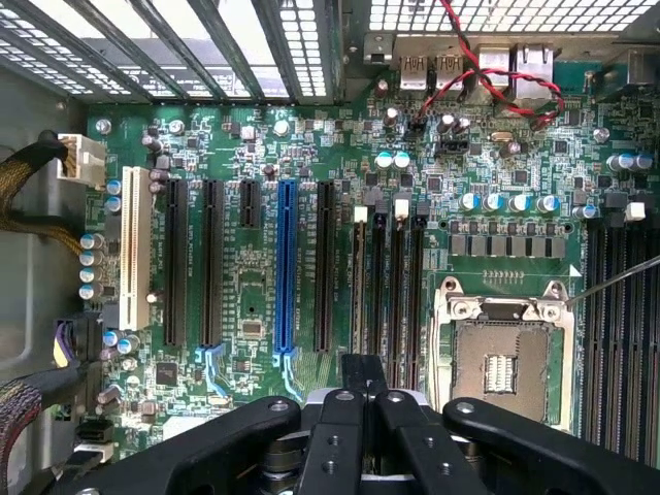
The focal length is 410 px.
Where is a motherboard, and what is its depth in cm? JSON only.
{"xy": [271, 241], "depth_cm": 22.3}
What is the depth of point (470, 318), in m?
0.215
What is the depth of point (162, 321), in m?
0.225
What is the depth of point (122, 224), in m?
0.210
